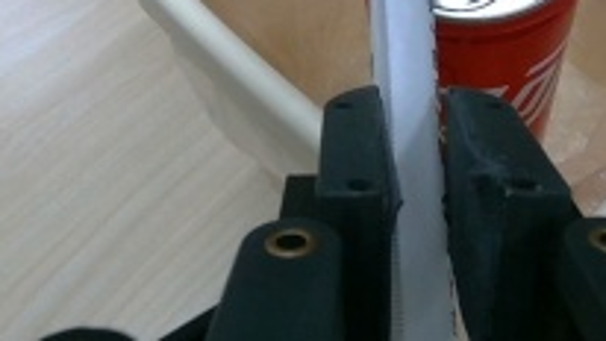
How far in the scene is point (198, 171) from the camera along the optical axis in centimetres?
31.5

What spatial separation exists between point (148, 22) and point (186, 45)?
0.676 ft

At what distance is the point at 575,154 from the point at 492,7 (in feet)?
0.508

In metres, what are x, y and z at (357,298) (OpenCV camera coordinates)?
(0.007, 0.015, 0.078)

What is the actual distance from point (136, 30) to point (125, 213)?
0.107m

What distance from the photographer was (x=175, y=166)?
318 mm

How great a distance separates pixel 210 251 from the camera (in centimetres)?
29.7

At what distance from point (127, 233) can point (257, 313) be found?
10.18 inches

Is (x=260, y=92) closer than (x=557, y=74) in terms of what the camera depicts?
Yes

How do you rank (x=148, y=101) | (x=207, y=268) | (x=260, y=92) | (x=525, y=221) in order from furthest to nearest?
(x=148, y=101) > (x=207, y=268) > (x=260, y=92) > (x=525, y=221)

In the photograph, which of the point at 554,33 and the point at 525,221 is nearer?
the point at 525,221

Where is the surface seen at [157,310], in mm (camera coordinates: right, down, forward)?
(-62, 59, 290)

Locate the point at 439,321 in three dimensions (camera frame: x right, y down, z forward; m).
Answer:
(0.019, 0.020, 0.087)

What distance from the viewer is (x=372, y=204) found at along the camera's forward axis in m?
0.074

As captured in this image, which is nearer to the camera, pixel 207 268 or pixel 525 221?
pixel 525 221

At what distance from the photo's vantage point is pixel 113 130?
332 mm

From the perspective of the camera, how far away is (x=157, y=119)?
0.330 meters

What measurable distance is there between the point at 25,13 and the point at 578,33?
303mm

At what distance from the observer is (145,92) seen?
338mm

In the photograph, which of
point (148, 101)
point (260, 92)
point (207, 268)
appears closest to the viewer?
point (260, 92)

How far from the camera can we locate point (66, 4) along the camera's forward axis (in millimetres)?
374

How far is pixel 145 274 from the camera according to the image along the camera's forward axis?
0.297m

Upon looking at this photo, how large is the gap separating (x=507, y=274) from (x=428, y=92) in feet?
0.116
